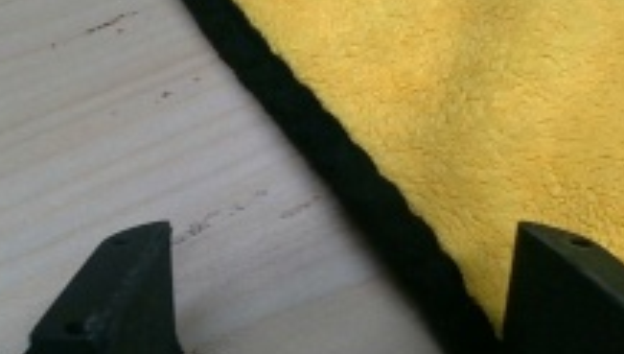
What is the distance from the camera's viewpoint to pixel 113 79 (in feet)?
0.453

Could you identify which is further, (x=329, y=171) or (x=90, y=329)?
(x=329, y=171)

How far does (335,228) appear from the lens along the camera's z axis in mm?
119

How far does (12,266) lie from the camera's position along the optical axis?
4.41 inches

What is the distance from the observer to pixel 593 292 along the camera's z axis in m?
0.075

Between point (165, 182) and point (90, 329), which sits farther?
point (165, 182)

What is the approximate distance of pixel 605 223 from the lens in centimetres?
12.2

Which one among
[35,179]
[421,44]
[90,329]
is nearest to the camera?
[90,329]

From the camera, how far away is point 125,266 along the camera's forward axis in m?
0.078

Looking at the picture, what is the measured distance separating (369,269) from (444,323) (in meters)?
0.016

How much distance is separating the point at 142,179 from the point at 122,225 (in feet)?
0.036

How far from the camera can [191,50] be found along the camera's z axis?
144mm

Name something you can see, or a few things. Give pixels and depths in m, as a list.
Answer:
- black hem (355, 179): 0.125 m
- yellow cloth (611, 70): 0.145 m

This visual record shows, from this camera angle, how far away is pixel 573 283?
79 millimetres

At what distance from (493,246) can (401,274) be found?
0.062ft

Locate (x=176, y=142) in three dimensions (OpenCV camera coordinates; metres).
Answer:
(-0.028, -0.007, 0.129)

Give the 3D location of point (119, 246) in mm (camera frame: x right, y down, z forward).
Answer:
(-26, 10, 84)

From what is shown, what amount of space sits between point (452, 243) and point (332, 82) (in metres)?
0.045
